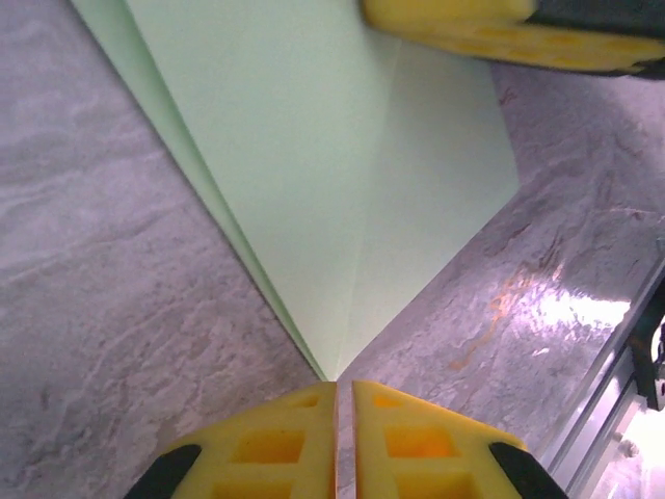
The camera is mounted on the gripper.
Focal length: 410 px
| range to the spot at pixel <379, 457> | 0.060 metres |
| measured depth of the spot at pixel <290, 308> | 0.096 metres |
| dist the spot at pixel <547, 374> to the spot at pixel <379, 457> | 0.147 metres |
| the spot at pixel <547, 374> range from camera | 0.177 metres |
| farther target (the spot at pixel <371, 41>, the spot at pixel <597, 240>) | the spot at pixel <597, 240> |
| true distance the spot at pixel <597, 240> to the spot at pixel <290, 308> | 0.162 metres |
| the spot at pixel <303, 60> z distance from camera | 0.089 metres |
| the spot at pixel <615, 172> distance from viewpoint | 0.189 metres |
